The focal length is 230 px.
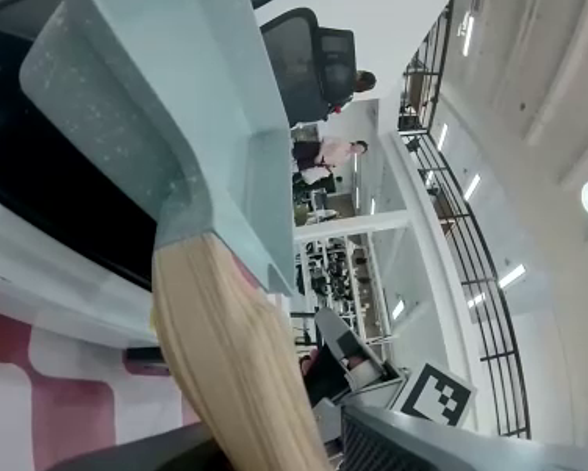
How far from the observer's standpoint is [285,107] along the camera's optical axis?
3.654ft

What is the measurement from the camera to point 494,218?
520.2cm

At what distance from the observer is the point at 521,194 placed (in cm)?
428.7

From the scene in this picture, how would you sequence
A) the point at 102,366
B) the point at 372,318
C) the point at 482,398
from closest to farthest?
the point at 102,366, the point at 482,398, the point at 372,318

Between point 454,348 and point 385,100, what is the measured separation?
4.851m

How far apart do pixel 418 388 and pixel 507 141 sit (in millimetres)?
7227

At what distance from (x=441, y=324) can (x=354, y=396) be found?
12.527 ft

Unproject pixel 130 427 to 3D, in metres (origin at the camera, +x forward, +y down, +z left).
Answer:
(0.123, 0.137, 0.132)

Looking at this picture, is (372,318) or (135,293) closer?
(135,293)

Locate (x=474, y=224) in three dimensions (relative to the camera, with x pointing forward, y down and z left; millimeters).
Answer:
(4029, -393, -3527)

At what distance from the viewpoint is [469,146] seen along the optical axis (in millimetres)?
5926

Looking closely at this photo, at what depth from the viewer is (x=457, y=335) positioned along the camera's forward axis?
289.9 cm

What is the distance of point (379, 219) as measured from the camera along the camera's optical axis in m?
4.280

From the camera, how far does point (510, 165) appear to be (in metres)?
4.561

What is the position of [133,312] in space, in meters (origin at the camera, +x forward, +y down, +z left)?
(0.092, 0.030, 0.072)

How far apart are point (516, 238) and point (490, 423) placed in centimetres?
436.5

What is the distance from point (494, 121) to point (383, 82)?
4.288m

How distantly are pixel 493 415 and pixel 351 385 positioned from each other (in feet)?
14.910

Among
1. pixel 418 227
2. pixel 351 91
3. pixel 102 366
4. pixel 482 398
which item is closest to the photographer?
pixel 102 366

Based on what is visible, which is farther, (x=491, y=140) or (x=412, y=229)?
(x=491, y=140)

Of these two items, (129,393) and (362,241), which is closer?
(129,393)

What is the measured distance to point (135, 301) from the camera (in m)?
0.095

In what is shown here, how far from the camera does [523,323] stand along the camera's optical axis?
3116mm
